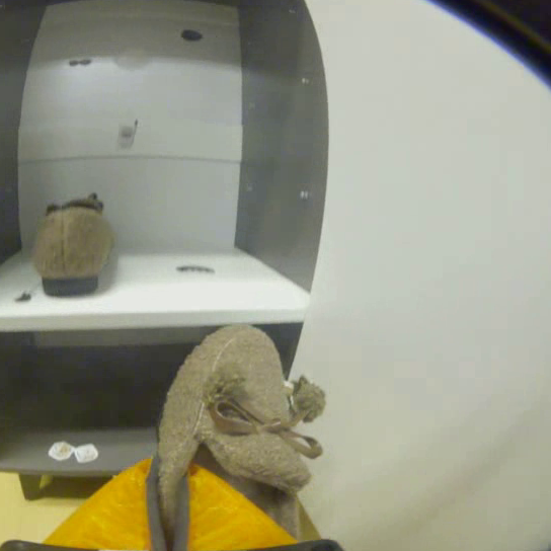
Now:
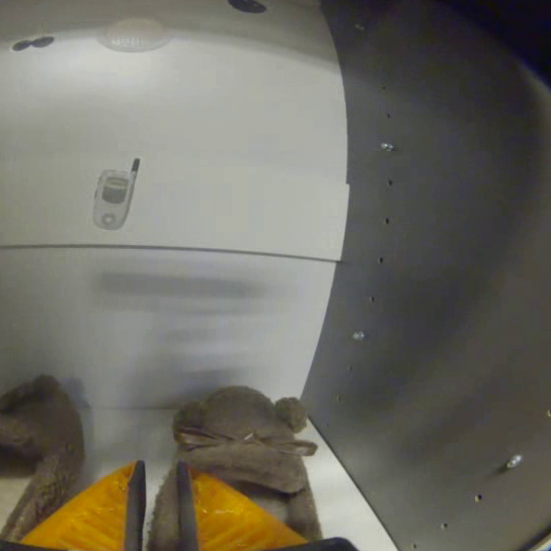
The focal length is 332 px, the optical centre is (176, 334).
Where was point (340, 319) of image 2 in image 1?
[249, 192]
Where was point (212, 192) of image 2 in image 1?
[174, 132]
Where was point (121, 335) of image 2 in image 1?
[130, 203]
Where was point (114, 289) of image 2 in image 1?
[127, 179]
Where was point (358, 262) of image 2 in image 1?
[250, 160]
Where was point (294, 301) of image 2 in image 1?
[222, 184]
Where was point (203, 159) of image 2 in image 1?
[169, 117]
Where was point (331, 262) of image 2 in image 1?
[237, 162]
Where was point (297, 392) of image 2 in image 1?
[234, 241]
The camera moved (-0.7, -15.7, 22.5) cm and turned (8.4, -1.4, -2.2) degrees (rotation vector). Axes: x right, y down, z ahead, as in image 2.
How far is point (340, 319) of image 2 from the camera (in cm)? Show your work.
Same point in image 1: (249, 192)
Lens distortion: too large to triangulate
Depth ≈ 24.6 cm
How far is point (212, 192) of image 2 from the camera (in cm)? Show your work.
Same point in image 1: (174, 132)
Lens distortion: too large to triangulate
Depth ≈ 21.9 cm
